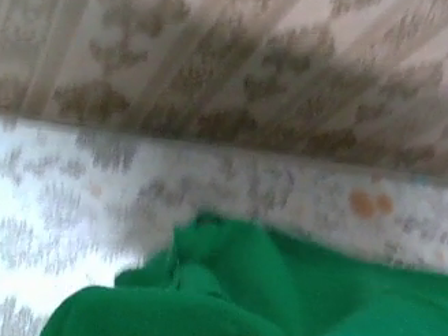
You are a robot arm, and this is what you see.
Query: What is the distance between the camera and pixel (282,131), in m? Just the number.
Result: 0.593
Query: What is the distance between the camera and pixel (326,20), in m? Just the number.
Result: 0.428
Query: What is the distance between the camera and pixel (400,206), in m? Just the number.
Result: 0.676
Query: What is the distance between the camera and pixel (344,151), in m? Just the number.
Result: 0.656
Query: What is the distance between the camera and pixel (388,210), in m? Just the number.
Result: 0.662
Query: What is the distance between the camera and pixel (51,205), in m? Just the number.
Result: 0.466
